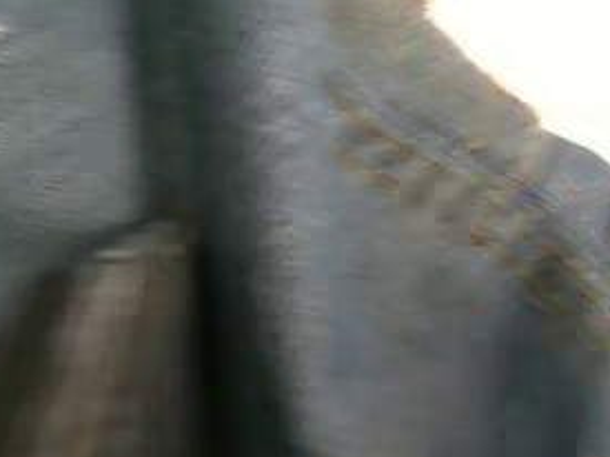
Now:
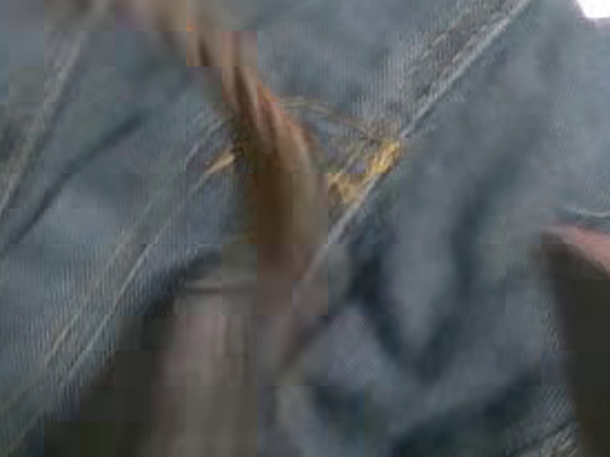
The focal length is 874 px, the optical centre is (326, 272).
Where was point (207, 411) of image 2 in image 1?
on the gripper
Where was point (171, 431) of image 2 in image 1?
on the gripper
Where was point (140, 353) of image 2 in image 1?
on the gripper
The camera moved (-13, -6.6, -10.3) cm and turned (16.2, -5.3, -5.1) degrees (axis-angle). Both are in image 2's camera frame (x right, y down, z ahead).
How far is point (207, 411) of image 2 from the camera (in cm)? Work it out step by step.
Match in image 1: it moves with the camera, so can't triangulate
Depth ≈ 6.9 cm
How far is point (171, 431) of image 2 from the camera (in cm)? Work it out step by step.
Match in image 1: it moves with the camera, so can't triangulate
Depth ≈ 6.7 cm
